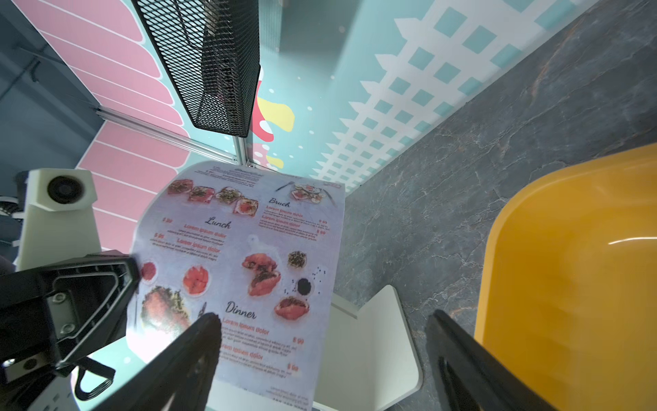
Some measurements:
From the hand's current position, the menu is to the left.
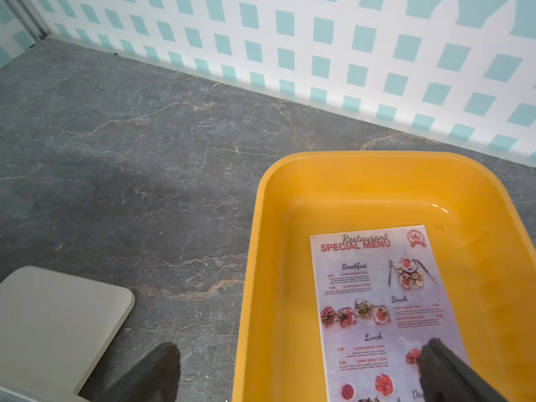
From the hand's current position, the SPECIAL MENU sheet at (375, 313) is to the right.
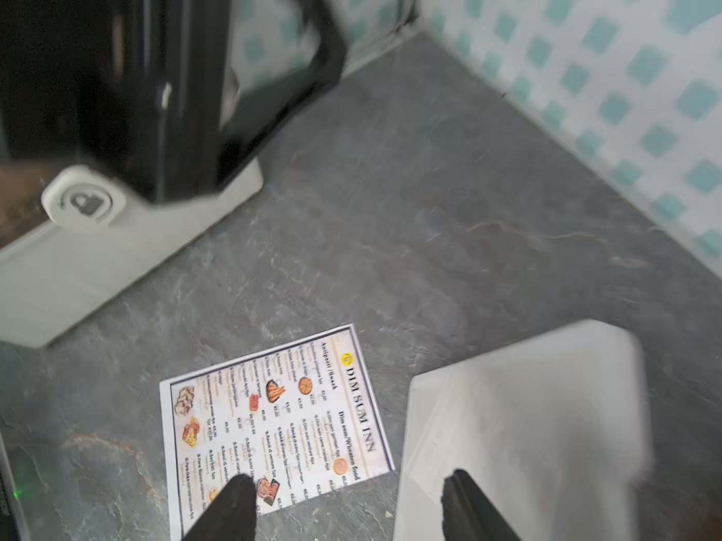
From the hand's current position, the brown-lidded storage box at (19, 243) is to the left.
